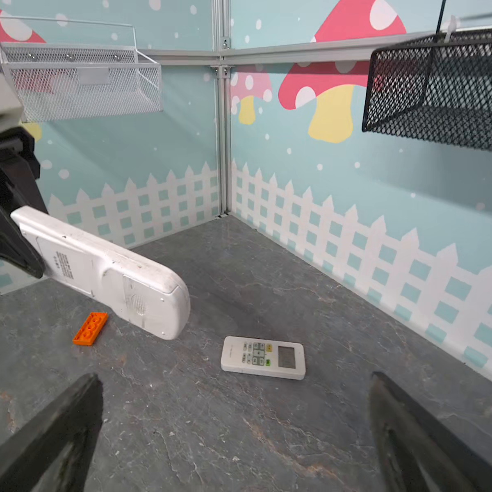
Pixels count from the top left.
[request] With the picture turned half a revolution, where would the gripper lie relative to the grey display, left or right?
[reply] Right.
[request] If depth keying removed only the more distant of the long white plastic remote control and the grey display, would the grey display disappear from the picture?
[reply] Yes.
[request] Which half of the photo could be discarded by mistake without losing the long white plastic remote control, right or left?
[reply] Right.
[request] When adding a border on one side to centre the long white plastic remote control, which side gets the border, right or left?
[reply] Left.
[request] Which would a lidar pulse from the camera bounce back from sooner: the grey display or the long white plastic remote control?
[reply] The long white plastic remote control.
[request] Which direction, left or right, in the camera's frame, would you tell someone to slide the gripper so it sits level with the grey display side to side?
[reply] Right.
